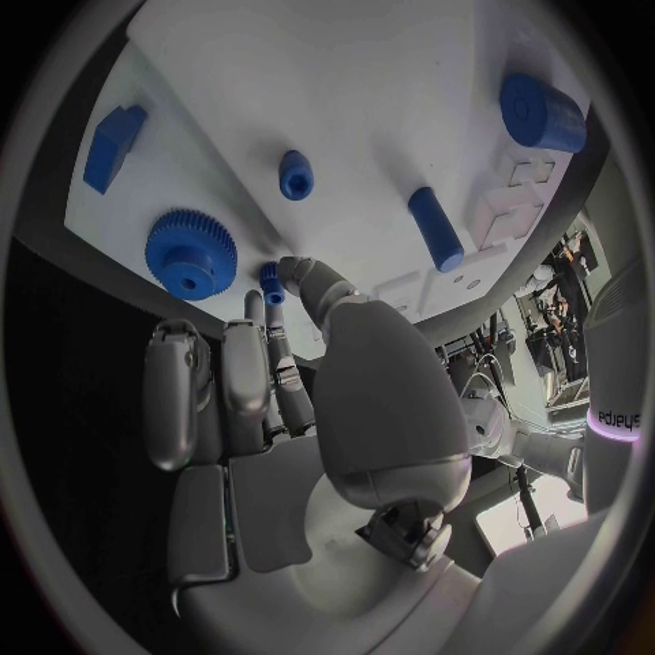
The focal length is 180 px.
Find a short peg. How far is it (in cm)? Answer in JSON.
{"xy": [295, 172], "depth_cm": 5.5}
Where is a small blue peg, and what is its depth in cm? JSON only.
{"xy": [273, 287], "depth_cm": 12.8}
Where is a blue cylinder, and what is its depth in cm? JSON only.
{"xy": [437, 227], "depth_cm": 7.4}
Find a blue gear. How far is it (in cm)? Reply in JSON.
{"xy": [190, 251], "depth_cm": 8.3}
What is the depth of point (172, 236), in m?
0.07
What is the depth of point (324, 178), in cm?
7.2
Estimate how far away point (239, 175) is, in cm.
6.2
